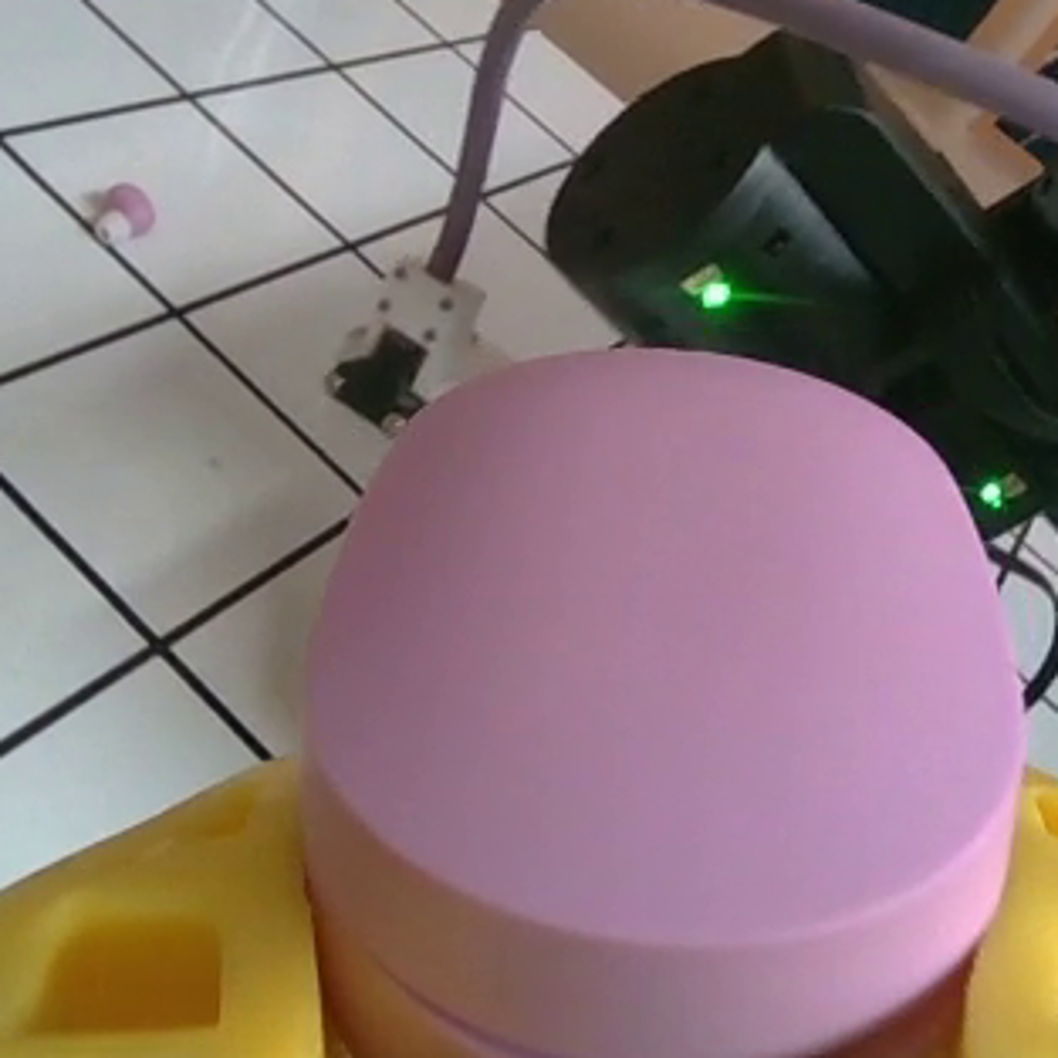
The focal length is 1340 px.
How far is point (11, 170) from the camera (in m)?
0.48
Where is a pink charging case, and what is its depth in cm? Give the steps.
Pixel: (667, 752)
Opposite edges: (305, 757), (1022, 757)
Apparent span = 1022 - 305 = 717 px
Physical span: about 3.6 cm
Distance from the camera = focal length * physical span / apparent span = 1340 * 3.6 / 717 = 6.7 cm
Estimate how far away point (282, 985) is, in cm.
6.4
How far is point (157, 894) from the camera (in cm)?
7.0
